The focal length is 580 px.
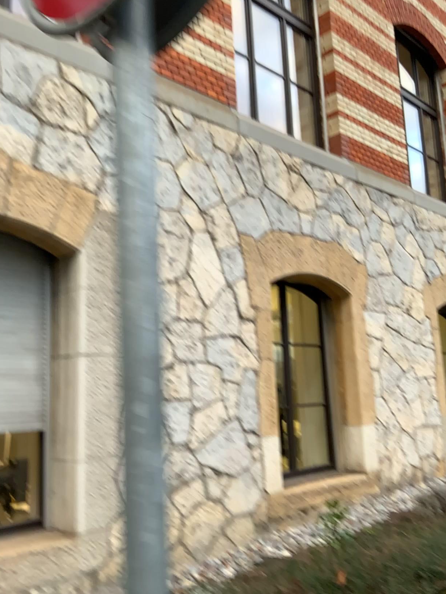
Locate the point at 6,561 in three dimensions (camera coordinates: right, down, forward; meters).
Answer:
(-1.21, 1.48, 3.25)

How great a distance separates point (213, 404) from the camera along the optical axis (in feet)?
14.9

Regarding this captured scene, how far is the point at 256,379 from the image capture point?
4.94 meters

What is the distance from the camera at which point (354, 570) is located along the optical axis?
9.98 ft

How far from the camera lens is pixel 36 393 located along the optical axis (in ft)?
12.9

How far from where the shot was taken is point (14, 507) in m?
3.76

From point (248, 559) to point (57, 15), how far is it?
4036 mm

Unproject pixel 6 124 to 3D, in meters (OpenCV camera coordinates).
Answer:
(-1.36, -1.08, 3.66)

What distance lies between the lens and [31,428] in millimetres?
3845

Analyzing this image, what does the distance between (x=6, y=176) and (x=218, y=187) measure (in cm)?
191

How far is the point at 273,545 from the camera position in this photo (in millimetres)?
4432

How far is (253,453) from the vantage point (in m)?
4.79

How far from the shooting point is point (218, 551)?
4.34 meters

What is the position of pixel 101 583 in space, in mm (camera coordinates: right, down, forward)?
(-740, 1750, 3557)

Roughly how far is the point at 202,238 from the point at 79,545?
240cm

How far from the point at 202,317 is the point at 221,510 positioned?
1488 mm

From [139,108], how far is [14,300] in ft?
10.1
